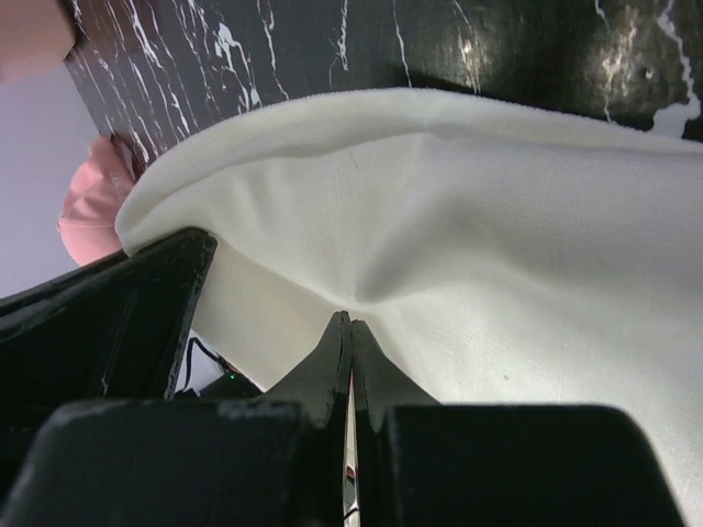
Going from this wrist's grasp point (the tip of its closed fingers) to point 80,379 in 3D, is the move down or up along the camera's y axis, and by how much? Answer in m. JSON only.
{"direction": "down", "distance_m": 0.019}

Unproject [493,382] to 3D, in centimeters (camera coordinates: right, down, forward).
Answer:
(5.1, 4.2, 15.8)

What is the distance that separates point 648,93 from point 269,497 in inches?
3.93

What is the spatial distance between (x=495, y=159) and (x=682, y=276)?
5.0 centimetres

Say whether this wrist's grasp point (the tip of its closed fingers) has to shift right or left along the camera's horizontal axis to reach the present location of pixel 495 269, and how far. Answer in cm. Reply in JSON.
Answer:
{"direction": "right", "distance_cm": 4.4}

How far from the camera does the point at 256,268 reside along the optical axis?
0.600 feet

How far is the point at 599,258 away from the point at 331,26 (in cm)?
11.4

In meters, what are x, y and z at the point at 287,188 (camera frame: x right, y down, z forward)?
(-0.024, -0.028, 0.152)

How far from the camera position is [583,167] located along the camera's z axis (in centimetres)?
9.9

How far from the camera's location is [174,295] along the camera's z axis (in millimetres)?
166

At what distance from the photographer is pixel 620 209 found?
0.316 ft

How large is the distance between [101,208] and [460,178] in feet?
1.794

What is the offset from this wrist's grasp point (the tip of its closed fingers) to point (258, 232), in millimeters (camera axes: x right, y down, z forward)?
(-34, -33, 11)

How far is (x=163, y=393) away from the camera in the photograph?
0.166 meters

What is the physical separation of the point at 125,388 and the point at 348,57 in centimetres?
14.4

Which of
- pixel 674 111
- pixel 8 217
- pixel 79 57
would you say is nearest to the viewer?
pixel 674 111

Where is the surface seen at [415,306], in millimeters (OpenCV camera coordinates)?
(23, 15, 164)

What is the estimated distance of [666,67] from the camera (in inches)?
3.21

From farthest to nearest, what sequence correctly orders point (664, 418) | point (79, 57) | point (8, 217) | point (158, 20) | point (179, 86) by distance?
point (8, 217)
point (79, 57)
point (179, 86)
point (158, 20)
point (664, 418)

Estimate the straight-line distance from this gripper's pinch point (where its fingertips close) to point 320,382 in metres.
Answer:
0.064

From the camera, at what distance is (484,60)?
0.110 meters

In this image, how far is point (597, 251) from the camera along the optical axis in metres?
0.104

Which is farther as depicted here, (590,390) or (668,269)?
(590,390)

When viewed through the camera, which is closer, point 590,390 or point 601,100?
point 601,100

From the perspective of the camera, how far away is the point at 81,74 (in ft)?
1.728

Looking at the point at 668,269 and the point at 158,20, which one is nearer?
the point at 668,269
